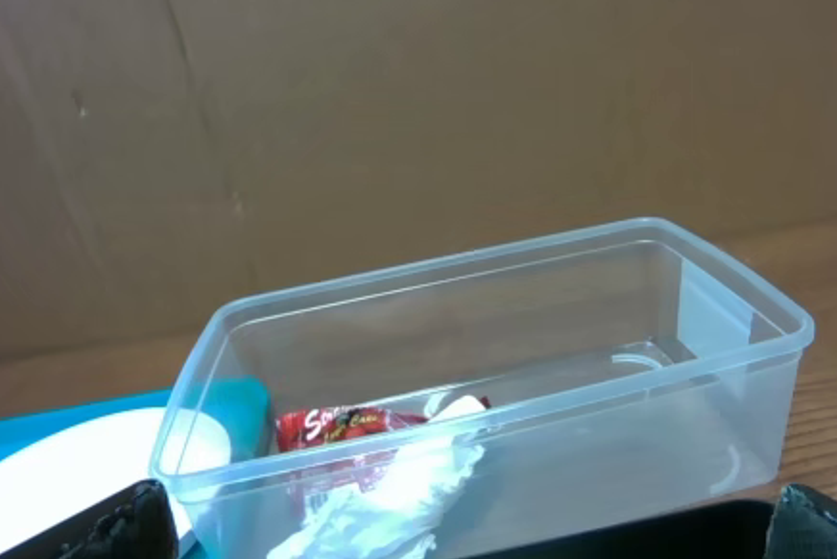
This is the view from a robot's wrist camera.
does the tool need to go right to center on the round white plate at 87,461 No.
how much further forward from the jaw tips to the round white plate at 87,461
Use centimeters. Still 26.0 centimeters.
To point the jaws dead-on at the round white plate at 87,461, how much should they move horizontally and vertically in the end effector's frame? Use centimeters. The gripper should go 26.2 centimeters left and 21.2 centimeters down.
